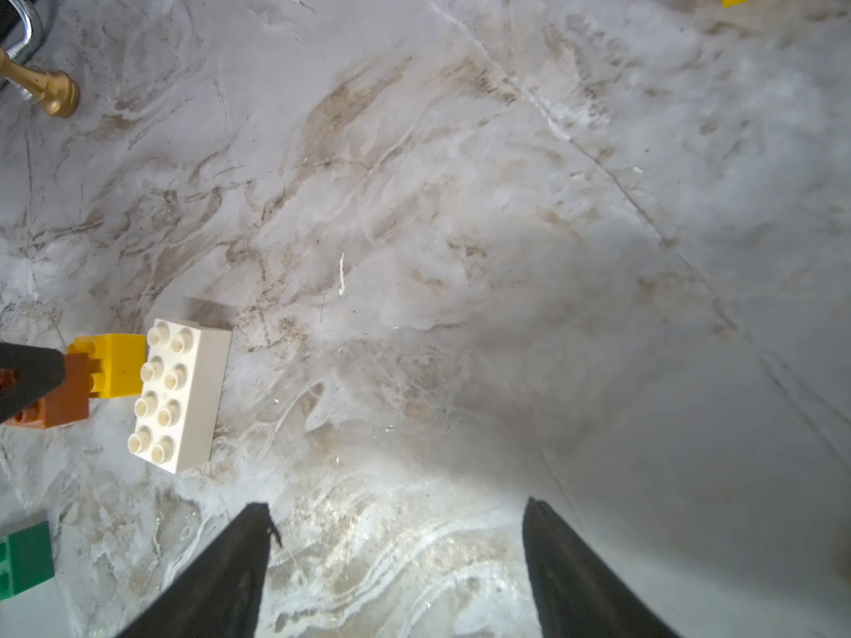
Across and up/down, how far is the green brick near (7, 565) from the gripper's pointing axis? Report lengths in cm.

left by 22.6 cm, then down by 12.3 cm

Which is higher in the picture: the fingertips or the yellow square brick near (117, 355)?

the yellow square brick near (117, 355)

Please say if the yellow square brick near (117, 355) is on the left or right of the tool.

left

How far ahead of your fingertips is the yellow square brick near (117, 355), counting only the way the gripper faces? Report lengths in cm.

around 9.6 cm

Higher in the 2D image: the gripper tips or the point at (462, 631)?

the gripper tips

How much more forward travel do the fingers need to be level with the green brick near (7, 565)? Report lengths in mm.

around 60 mm

